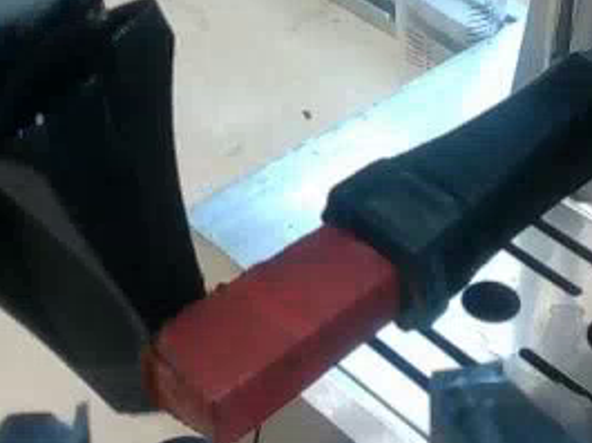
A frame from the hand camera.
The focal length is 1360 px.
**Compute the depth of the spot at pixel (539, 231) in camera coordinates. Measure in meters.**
about 0.464 meters

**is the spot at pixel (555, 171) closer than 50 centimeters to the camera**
yes

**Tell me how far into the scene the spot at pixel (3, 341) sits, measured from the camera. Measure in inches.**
about 20.2 inches

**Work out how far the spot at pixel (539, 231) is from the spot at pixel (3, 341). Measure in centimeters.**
about 20.2 centimeters

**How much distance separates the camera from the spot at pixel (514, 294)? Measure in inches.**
about 17.4 inches

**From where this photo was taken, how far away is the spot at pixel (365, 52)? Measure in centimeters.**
about 64.5 centimeters

